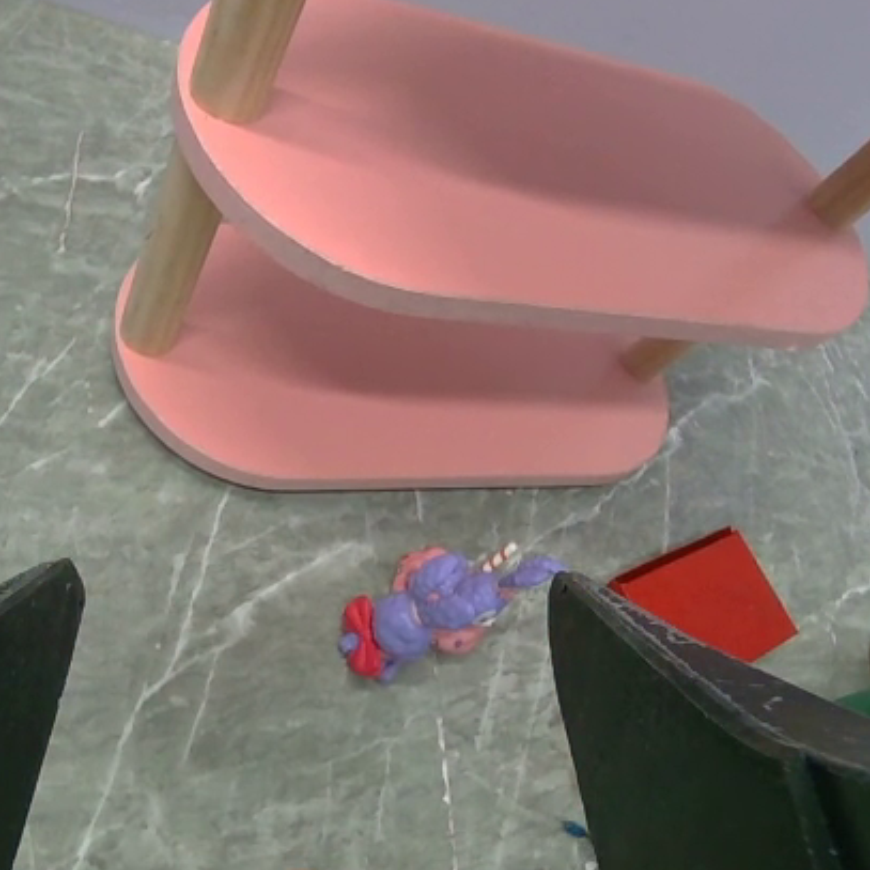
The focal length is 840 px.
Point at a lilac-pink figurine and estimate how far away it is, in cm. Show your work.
Pixel: (443, 601)
Opposite edges: (405, 556), (478, 643)
Apparent span = √((478 − 405)² + (643 − 556)²) = 114 px
Actual span ≈ 6.3 cm
Distance = focal length × actual span / apparent span = 840 × 6.3 / 114 = 46.4 cm
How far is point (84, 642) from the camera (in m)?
0.405
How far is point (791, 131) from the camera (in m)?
0.731
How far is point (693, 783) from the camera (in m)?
0.086
